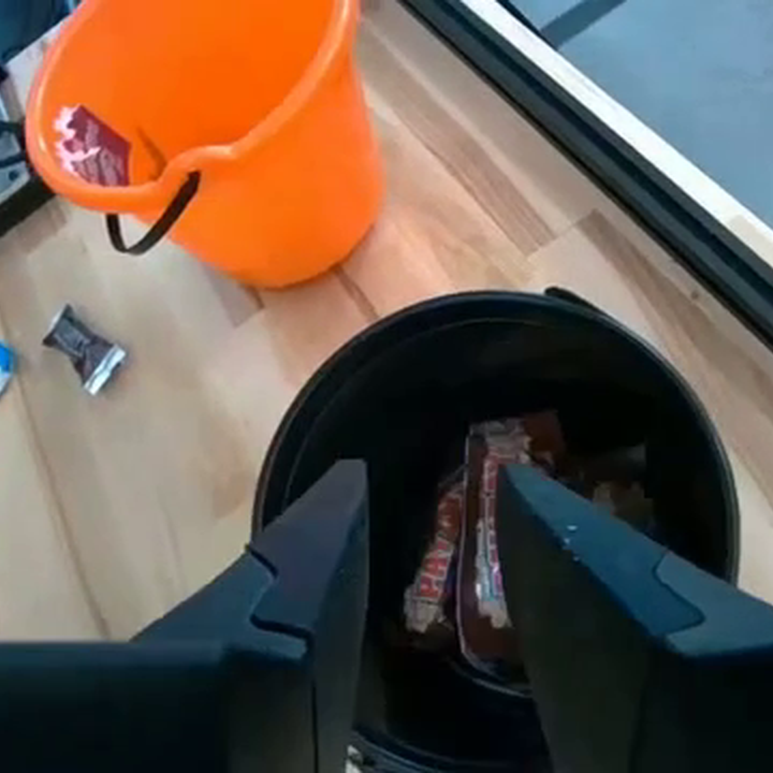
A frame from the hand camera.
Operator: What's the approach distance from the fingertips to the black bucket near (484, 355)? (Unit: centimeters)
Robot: 15.0cm
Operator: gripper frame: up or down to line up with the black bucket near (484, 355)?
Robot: down
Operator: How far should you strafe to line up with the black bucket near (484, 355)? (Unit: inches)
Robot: 1.0in right
